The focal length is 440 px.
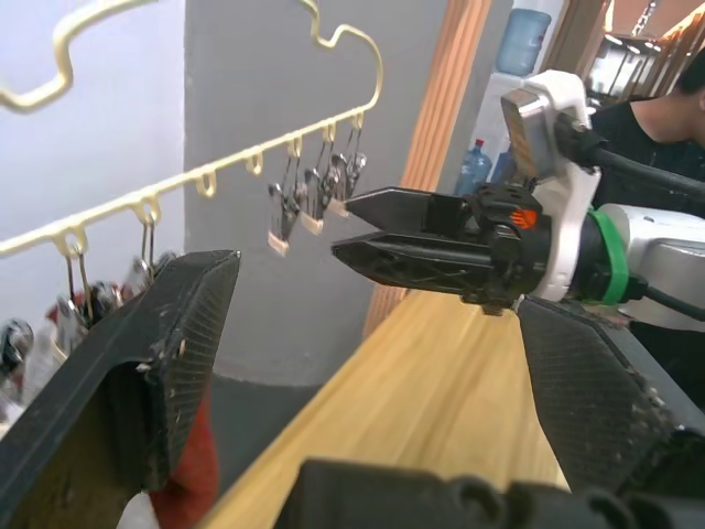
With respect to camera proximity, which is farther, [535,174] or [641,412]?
[535,174]

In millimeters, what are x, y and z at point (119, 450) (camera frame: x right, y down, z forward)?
(-34, 28, 64)

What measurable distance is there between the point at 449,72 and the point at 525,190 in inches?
11.69

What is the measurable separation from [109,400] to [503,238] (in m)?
0.172

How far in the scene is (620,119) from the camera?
883 millimetres

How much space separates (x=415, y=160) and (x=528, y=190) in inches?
12.26

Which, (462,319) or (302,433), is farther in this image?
(462,319)

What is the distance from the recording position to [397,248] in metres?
0.193

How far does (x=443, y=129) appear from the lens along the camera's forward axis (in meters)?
0.497

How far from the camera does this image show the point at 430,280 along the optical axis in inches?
7.92

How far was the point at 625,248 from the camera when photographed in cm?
21.3

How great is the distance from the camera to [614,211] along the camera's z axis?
8.83 inches

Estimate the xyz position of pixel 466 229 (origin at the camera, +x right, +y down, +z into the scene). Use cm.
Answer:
(6.0, -1.8, 22.6)

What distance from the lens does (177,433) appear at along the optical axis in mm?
70

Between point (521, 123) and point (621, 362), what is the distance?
0.139m

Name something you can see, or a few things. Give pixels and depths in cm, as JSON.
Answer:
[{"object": "person", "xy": [673, 110], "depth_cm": 83.0}]

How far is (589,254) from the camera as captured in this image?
0.689 feet

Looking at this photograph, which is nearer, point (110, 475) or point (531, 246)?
point (110, 475)
